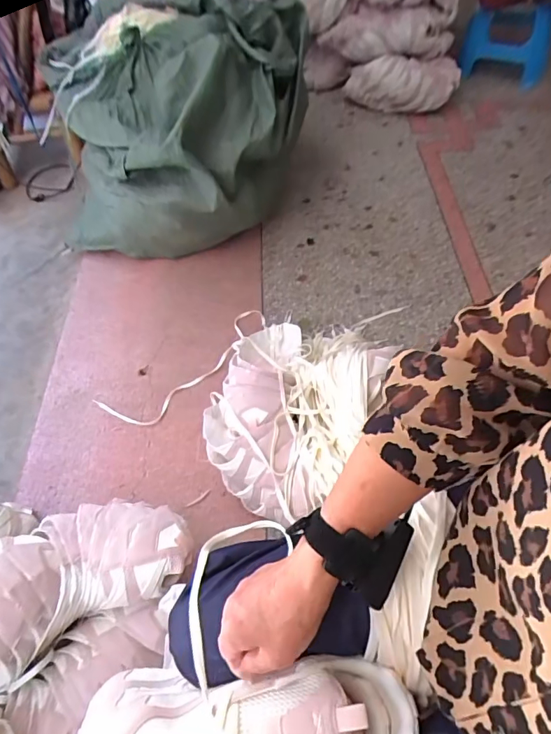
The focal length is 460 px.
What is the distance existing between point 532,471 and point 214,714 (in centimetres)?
29.8

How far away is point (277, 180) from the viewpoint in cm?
127.4

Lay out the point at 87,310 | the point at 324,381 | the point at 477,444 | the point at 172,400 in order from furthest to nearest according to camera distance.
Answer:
the point at 87,310 > the point at 172,400 > the point at 324,381 > the point at 477,444

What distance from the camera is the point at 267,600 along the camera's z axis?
323 millimetres

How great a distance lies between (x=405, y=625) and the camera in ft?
1.18

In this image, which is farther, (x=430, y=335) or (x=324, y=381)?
(x=430, y=335)

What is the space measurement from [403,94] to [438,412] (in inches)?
73.24

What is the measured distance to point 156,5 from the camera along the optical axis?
1169 mm

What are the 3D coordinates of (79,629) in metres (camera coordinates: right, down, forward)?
(-0.293, 0.393, 0.665)

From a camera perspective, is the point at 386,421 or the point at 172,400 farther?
the point at 172,400

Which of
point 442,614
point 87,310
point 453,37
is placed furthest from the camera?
point 453,37

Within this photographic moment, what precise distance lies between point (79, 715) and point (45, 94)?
154.6 cm

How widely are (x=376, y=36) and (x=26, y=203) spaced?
138.9cm

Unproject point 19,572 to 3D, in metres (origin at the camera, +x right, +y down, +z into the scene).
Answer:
(-0.352, 0.284, 0.621)

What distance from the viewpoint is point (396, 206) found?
1.45m

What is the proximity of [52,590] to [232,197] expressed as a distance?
91.1 cm

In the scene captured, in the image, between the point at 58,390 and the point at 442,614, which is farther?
the point at 58,390

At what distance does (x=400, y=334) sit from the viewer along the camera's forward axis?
3.694 ft

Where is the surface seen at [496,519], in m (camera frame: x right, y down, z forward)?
(0.144, 0.100, 0.289)

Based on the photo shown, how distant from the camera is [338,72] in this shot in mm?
1934

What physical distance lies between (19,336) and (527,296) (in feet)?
4.19

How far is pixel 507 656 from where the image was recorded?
27.0 centimetres

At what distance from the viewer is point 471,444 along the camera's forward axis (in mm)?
282
